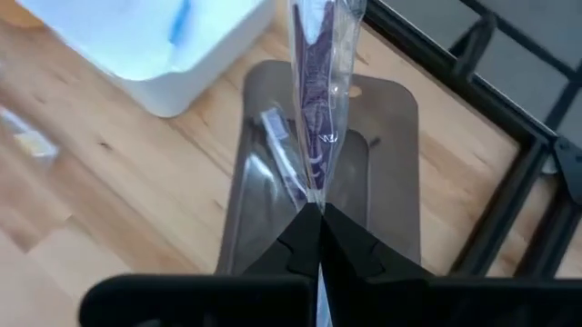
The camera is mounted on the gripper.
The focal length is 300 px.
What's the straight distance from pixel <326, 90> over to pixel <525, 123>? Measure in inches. 13.0
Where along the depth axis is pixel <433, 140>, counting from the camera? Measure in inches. 12.6
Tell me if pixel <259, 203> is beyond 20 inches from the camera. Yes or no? No
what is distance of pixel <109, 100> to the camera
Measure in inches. 11.2
